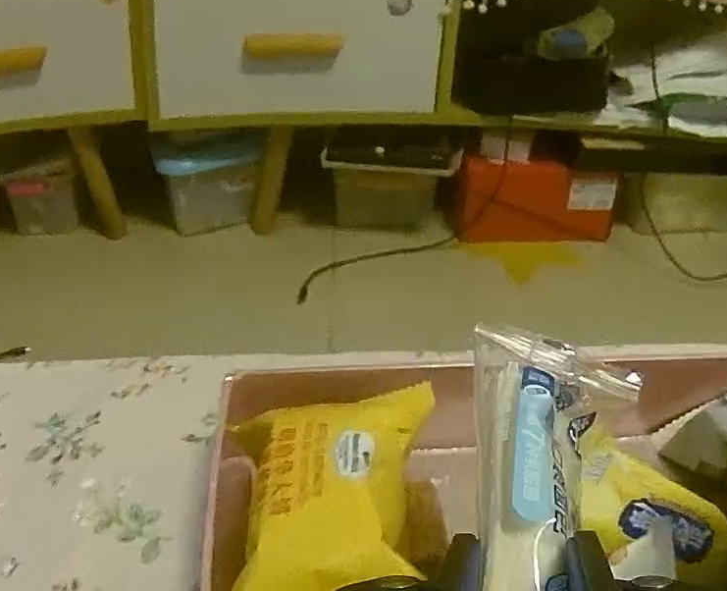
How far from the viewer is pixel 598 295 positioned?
37.57 inches

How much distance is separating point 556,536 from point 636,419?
0.176 m

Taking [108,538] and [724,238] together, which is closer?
[108,538]

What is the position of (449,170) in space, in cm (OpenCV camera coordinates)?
(11.3, -17.0, 98.2)

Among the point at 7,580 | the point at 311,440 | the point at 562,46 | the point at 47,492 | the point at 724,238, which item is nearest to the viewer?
the point at 311,440

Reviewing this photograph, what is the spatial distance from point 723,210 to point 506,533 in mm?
1086

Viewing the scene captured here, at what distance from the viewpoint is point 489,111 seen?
933 millimetres

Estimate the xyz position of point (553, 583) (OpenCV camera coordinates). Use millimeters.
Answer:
(35, 55, 129)

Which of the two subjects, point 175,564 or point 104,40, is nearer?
point 175,564

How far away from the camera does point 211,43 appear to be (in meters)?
0.872

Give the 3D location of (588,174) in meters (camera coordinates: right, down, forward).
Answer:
(0.312, -0.176, 0.997)

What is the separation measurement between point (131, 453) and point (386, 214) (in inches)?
31.11

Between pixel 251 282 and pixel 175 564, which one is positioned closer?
pixel 175 564

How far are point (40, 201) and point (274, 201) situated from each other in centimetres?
36.6

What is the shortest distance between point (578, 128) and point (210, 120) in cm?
48.8

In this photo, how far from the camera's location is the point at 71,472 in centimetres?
29.3

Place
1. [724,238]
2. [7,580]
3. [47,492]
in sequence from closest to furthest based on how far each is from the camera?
[7,580]
[47,492]
[724,238]

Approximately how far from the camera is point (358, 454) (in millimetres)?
207

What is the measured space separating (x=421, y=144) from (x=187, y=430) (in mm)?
745

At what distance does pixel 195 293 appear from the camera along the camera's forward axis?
957 millimetres

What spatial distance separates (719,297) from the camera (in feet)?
3.127

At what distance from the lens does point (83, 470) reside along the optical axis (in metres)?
0.294

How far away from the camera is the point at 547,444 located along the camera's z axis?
0.512 ft
